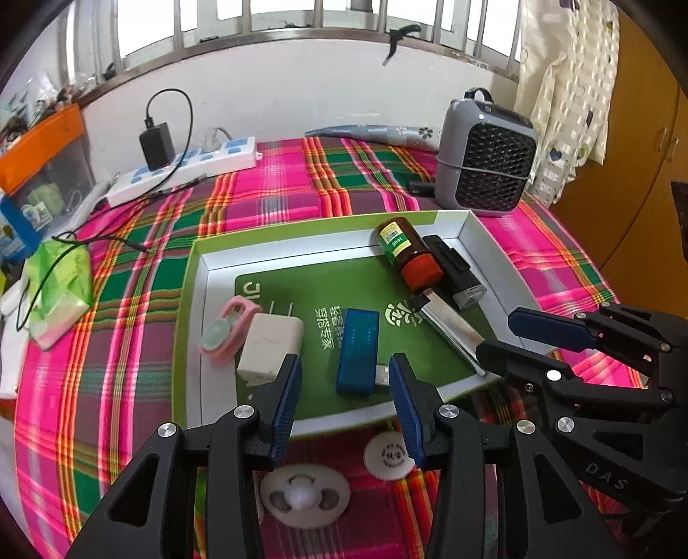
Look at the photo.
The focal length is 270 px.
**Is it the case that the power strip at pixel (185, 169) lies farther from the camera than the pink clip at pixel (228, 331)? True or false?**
true

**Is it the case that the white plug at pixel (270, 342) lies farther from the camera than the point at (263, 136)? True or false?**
false

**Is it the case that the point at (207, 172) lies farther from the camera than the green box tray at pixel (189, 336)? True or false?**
true

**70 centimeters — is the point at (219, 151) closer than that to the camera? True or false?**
true

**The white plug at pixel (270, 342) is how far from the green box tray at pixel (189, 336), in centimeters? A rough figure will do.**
roughly 6 centimeters

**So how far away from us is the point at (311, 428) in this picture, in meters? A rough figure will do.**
roughly 0.14 meters

